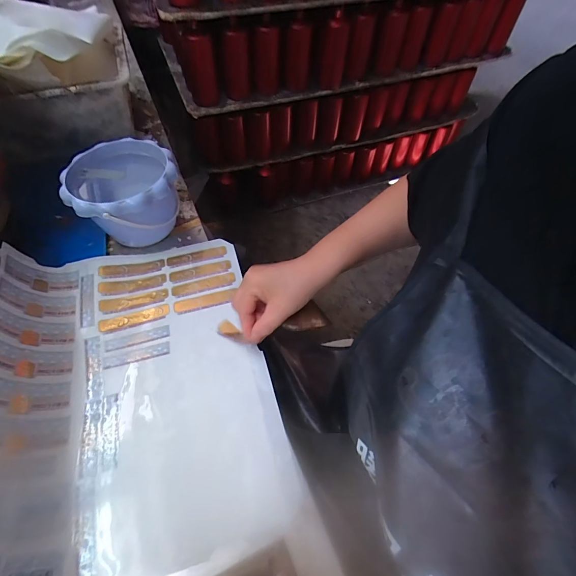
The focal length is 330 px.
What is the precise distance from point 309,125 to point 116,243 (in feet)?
2.978

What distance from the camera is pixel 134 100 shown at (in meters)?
0.762

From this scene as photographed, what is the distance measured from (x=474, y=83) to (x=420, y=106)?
0.245 m

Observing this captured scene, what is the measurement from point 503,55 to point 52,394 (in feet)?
5.659

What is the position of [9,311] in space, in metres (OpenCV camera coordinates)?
(-0.335, 0.029, 0.399)

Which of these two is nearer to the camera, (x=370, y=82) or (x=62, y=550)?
(x=62, y=550)

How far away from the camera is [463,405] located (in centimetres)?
21.9

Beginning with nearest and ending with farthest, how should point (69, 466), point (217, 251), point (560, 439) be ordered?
1. point (560, 439)
2. point (69, 466)
3. point (217, 251)

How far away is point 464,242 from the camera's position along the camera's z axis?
247mm

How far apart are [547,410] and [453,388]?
5.5 cm

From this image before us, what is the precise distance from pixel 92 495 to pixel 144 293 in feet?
0.824

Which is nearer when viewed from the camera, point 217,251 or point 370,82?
point 217,251

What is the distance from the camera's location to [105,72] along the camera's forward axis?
0.673 m

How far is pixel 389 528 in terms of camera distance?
9.08 inches

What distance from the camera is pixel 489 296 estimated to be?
0.215 meters

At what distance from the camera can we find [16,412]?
0.346 metres

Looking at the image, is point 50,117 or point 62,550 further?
point 50,117

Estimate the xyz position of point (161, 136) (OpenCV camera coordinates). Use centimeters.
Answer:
(-27.1, -32.5, 71.0)

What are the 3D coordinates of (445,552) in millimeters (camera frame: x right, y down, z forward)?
(102, 172, 215)

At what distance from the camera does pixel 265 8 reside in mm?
823

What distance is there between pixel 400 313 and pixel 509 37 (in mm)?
1481

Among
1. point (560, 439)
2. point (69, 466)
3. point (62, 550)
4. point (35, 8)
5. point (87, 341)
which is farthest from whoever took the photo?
point (35, 8)

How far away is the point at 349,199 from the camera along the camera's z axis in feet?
4.773
